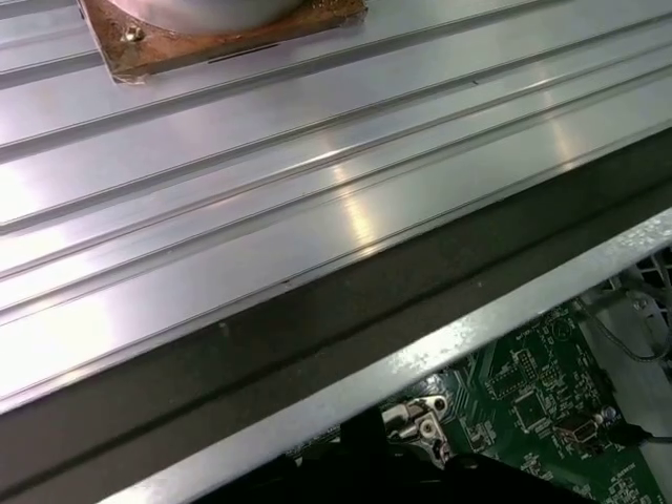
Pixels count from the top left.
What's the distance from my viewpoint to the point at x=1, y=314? 19.9 centimetres
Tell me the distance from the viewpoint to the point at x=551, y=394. 22.2 centimetres
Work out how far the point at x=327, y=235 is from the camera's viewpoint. 23.9 centimetres
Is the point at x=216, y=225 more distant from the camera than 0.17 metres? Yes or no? yes
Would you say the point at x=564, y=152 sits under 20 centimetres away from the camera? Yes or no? no
